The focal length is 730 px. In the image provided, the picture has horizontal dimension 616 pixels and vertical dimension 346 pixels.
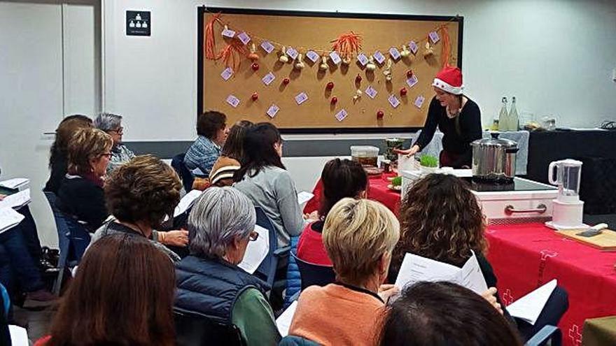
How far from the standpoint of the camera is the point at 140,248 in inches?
59.6

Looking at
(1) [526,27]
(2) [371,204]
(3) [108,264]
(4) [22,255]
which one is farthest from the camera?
(1) [526,27]

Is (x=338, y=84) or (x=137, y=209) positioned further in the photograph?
(x=338, y=84)

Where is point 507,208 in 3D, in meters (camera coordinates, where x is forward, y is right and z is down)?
(3.33, 0.91, 0.16)

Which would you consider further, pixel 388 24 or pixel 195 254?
pixel 388 24

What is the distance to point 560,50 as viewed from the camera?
22.1ft

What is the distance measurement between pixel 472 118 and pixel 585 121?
2666 millimetres

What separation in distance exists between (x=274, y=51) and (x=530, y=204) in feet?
10.1

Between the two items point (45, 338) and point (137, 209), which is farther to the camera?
point (137, 209)

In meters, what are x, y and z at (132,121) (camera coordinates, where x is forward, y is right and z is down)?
(5.73, -1.38, -0.41)

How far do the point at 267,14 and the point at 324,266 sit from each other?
3597 mm

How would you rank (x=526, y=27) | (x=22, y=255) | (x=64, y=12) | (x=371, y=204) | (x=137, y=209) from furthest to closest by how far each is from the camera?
(x=526, y=27)
(x=64, y=12)
(x=22, y=255)
(x=137, y=209)
(x=371, y=204)

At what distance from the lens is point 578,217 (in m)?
3.23

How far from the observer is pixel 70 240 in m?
3.74

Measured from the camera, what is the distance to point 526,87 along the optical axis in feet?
21.7

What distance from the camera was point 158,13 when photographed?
567cm

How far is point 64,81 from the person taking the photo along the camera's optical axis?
18.4 feet

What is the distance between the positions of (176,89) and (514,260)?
3.52 metres

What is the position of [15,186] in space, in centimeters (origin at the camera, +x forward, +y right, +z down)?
(438, -176, 8)

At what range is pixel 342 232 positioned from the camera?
199cm

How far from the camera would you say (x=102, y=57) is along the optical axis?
18.2 ft

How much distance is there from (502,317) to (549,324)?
1507 millimetres

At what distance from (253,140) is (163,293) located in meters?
2.25
